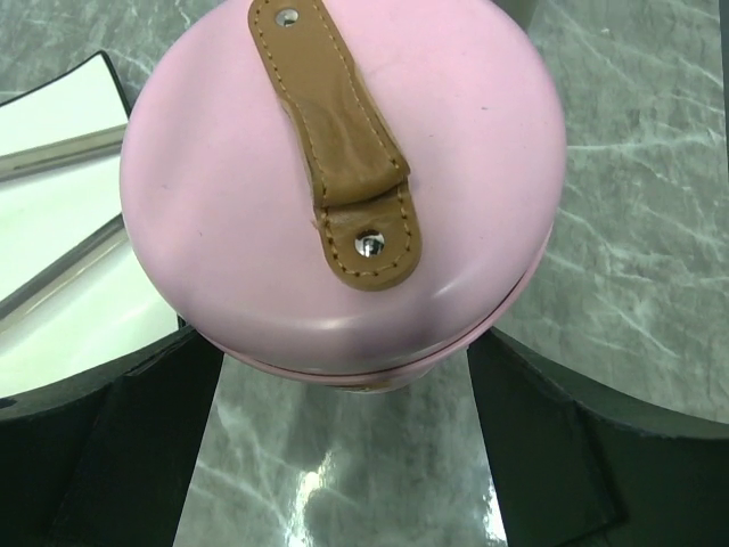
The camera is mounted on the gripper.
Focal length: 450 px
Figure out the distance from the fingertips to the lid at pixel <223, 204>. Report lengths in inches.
2.8 inches

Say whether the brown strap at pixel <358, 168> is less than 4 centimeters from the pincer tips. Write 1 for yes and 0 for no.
0

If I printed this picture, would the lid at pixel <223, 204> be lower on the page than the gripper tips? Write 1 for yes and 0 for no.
0

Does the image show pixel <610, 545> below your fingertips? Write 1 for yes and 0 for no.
1

